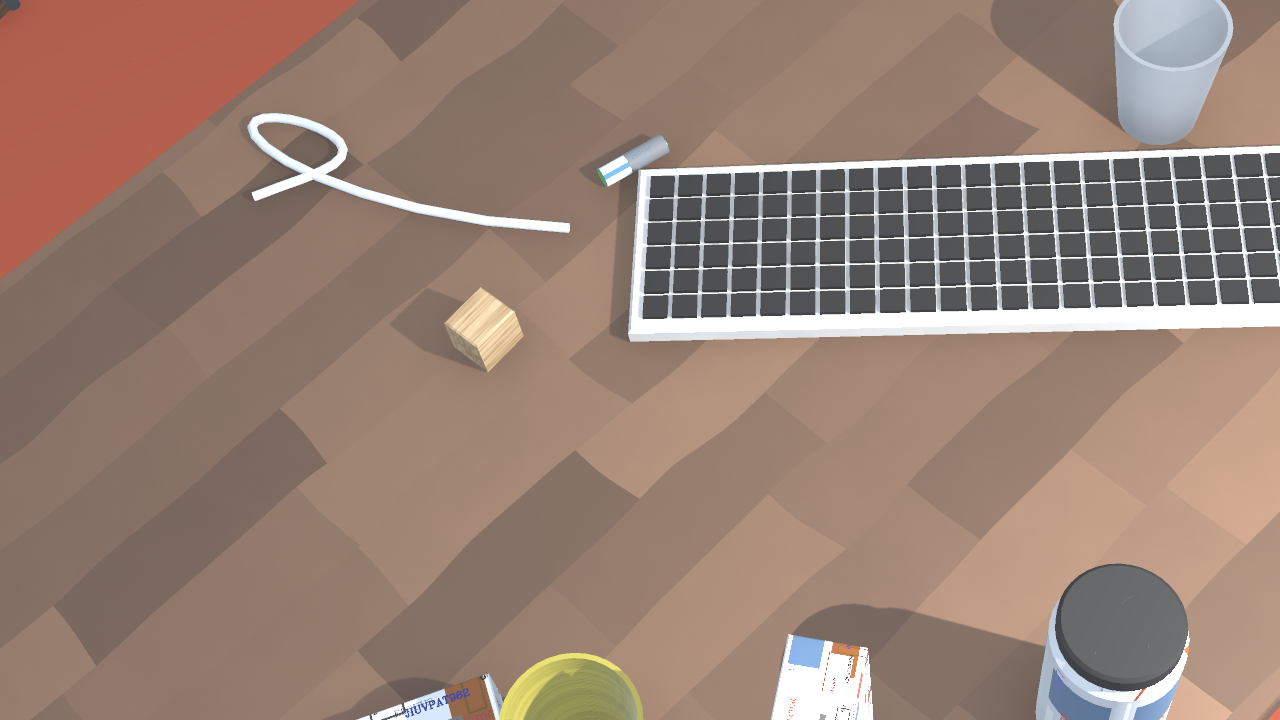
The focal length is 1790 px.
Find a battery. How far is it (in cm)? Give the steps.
Position in the image: (633, 160)
Endpoints: (600, 178), (666, 142)
Span in pixels = √((666 - 600)² + (178 - 142)²) = 75 px
Real span ≈ 5.2 cm
Distance from the camera = focal length × real span / span in pixels = 1790 × 5.2 / 75 = 124.1 cm
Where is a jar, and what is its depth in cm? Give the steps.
Position in the image: (1113, 647)
Endpoints: (1046, 642), (1188, 642)
Span in pixels = 1188 - 1046 = 142 px
Real span ≈ 6.8 cm
Distance from the camera = focal length × real span / span in pixels = 1790 × 6.8 / 142 = 85.7 cm
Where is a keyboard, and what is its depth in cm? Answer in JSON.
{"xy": [959, 245], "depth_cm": 115.0}
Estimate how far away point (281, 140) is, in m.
1.29
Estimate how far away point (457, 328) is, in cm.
115.1
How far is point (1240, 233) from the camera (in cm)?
112.9
